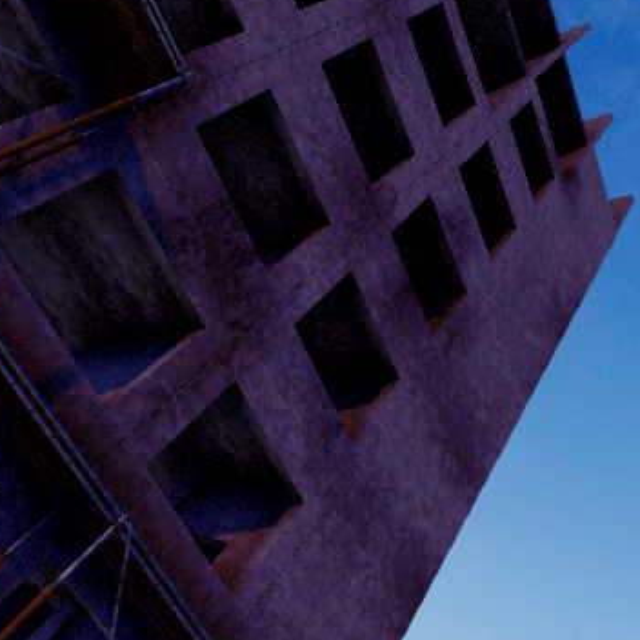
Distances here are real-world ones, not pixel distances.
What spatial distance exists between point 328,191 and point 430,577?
30.4 ft

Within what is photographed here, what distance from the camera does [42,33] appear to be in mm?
7962

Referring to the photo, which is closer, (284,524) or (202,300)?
(202,300)

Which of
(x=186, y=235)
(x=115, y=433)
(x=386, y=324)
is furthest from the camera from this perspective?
(x=386, y=324)

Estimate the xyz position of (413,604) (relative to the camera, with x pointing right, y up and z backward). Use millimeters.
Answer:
(2095, -6523, -13366)

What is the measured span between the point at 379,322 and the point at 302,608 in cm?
611

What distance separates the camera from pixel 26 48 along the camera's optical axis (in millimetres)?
9015

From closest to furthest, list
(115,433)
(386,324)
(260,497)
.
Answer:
(115,433), (260,497), (386,324)

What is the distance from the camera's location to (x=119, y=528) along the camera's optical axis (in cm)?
633

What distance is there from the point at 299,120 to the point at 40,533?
28.9 feet

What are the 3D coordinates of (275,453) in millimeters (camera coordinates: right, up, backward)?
(-846, -2482, -10617)

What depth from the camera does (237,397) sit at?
10.3 metres

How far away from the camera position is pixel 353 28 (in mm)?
13457

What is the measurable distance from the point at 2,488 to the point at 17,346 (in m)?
1.83

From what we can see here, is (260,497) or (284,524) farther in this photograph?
(260,497)

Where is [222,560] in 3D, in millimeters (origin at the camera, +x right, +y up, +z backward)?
(-1925, -4738, -11125)

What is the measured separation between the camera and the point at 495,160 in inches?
718

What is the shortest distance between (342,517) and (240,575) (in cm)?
264

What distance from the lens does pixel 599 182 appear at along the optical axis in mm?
25122

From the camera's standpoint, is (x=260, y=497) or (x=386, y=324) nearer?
(x=260, y=497)

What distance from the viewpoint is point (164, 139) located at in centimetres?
935

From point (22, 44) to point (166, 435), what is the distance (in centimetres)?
665

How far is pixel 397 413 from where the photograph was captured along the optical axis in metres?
13.5
